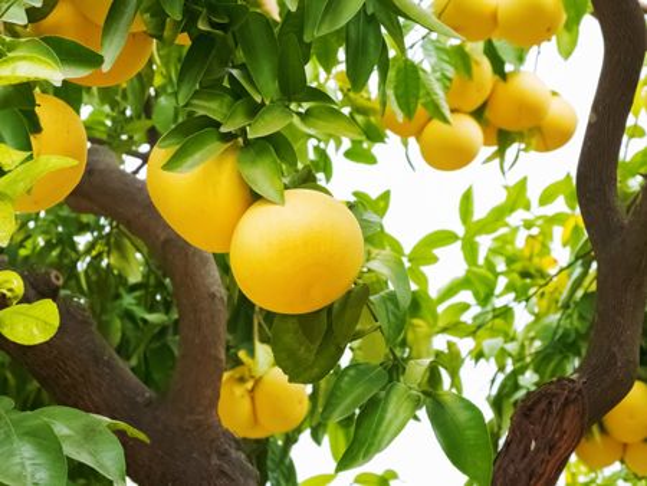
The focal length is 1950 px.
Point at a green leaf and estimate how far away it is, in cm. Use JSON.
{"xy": [315, 338], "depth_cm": 184.1}
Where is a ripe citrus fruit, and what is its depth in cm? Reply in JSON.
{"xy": [296, 252], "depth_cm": 166.4}
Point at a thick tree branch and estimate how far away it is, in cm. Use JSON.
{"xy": [177, 268], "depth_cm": 250.5}
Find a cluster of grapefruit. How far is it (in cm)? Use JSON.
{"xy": [488, 117], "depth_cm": 269.8}
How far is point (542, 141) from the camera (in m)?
2.754
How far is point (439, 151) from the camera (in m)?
2.624
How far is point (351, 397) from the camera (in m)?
1.890
